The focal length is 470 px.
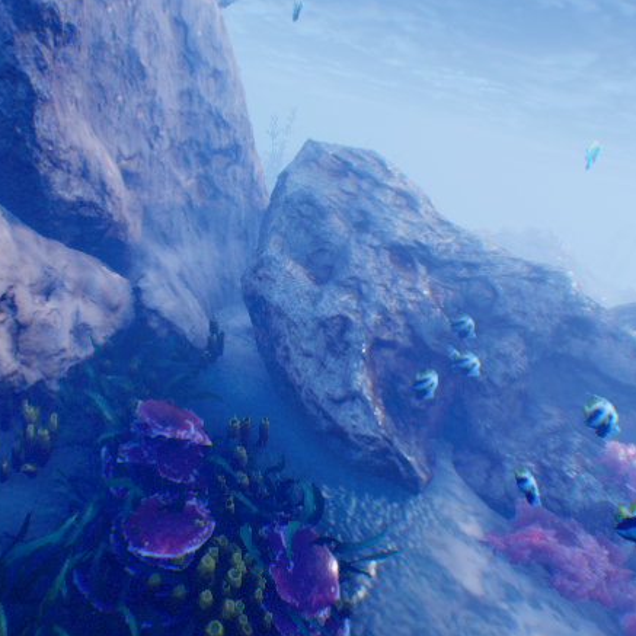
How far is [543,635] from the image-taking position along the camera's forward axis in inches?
246

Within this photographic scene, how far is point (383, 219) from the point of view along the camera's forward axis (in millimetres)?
10105

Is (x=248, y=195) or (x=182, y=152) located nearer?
(x=182, y=152)

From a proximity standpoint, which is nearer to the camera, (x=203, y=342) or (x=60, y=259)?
(x=60, y=259)

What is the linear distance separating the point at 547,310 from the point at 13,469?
942 centimetres

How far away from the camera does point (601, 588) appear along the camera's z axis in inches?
274

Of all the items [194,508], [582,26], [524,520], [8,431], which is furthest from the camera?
[582,26]

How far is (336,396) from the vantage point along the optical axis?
7.52m

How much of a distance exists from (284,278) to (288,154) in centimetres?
3721

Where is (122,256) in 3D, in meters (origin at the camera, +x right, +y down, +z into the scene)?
(-3.54, -1.11, 8.00)

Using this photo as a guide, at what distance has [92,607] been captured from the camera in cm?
444

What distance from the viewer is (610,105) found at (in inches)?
1134

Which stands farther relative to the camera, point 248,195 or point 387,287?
point 248,195

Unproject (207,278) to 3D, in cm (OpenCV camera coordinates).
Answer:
(-249, -89, 1012)

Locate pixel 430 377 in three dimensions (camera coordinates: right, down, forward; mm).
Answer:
(1695, 886, 7640)

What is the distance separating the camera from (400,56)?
98.7ft

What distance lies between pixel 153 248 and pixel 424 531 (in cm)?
647

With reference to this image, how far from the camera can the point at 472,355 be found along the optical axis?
844 centimetres

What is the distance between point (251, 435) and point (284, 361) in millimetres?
1440

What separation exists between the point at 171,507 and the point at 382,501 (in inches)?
126

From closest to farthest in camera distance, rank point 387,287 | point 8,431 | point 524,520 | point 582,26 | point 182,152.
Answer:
1. point 8,431
2. point 524,520
3. point 387,287
4. point 182,152
5. point 582,26

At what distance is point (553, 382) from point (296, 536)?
269 inches

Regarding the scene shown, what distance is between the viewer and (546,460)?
821 centimetres
